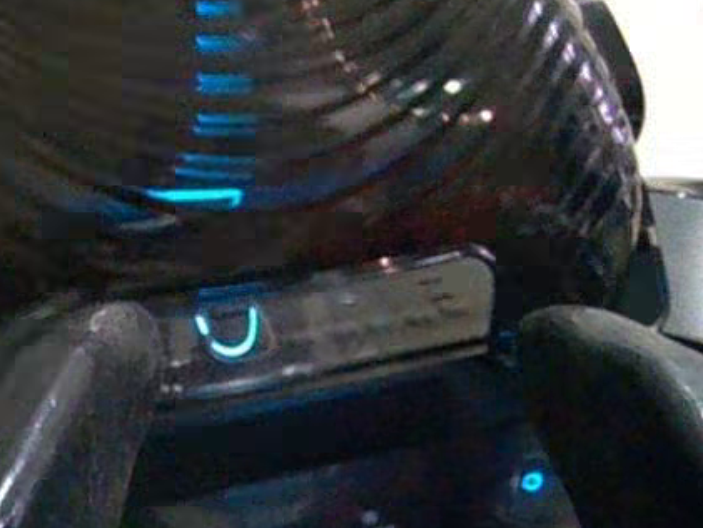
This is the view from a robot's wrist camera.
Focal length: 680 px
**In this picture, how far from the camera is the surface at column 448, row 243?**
Estimated at 0.385 meters.

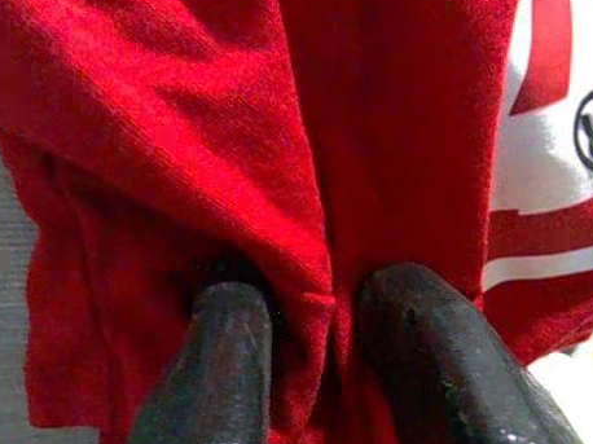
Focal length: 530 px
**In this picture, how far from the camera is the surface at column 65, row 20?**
Estimated at 0.074 meters.

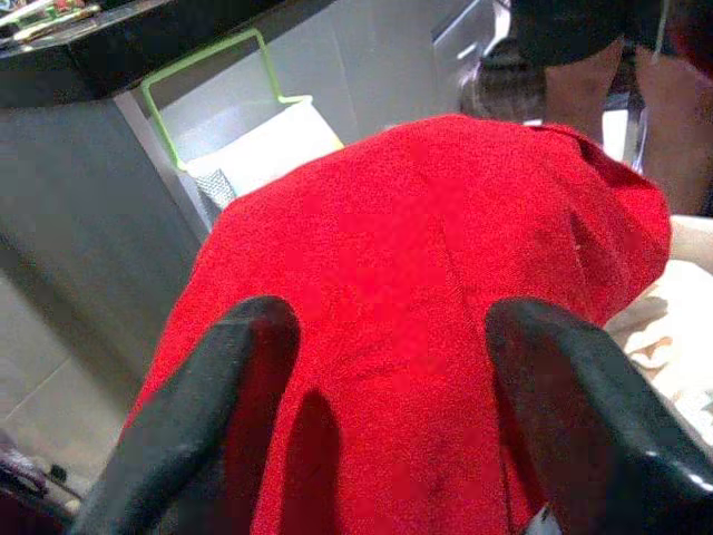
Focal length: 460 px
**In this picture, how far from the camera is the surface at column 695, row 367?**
Estimated at 0.286 meters.

